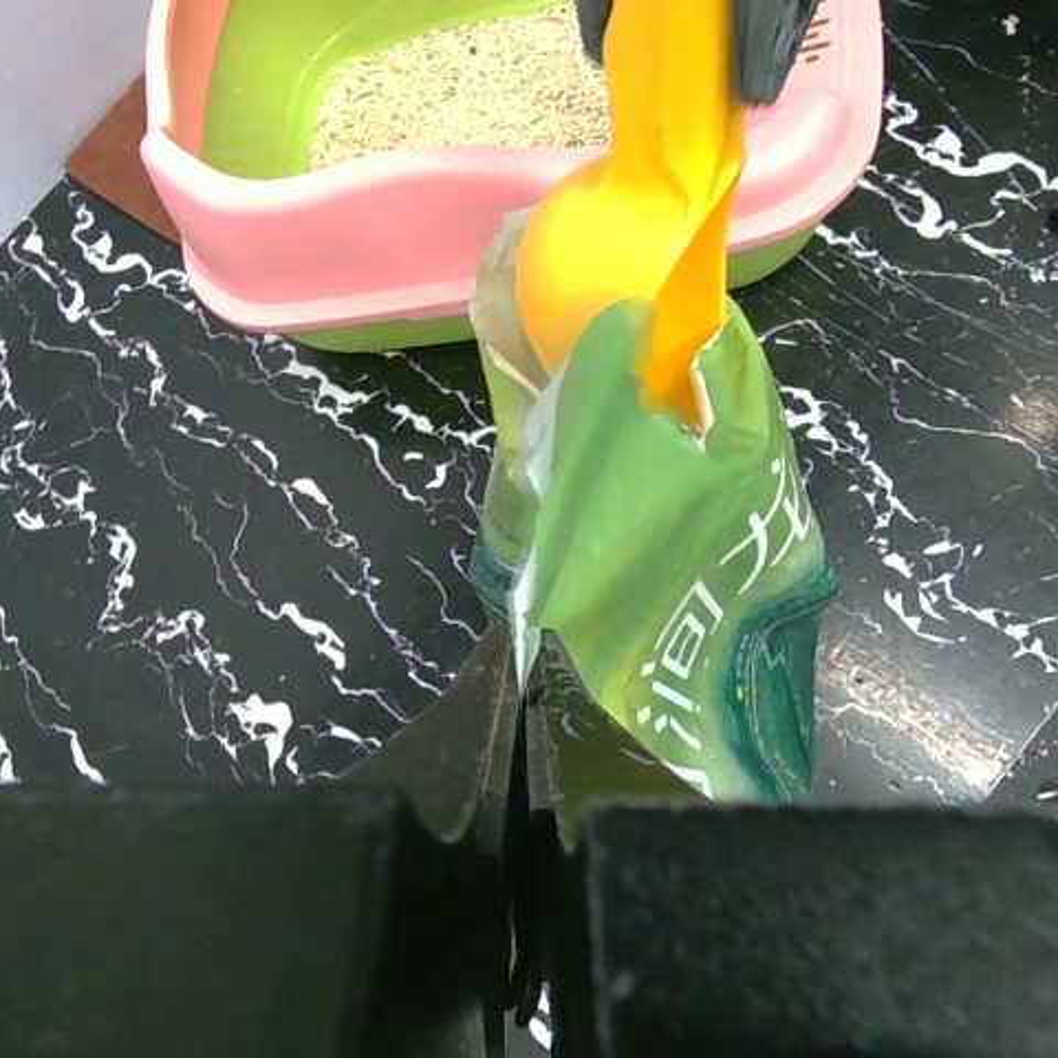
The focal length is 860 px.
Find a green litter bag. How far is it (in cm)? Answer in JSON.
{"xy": [664, 545], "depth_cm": 19.5}
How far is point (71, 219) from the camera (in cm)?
60.3
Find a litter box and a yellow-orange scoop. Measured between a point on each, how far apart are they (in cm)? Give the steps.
Litter box: pixel (349, 254), depth ≈ 39.8 cm
Yellow-orange scoop: pixel (633, 225), depth ≈ 17.1 cm
Gap in the image plane ≈ 12.6 cm
Depth gap = 39.8 - 17.1 = 22.7 cm
Distance = √(gap in the image plane² + depth gap²) = √(12.6² + 22.7²) = 26.0 cm
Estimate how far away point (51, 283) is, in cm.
59.1
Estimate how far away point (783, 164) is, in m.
0.365
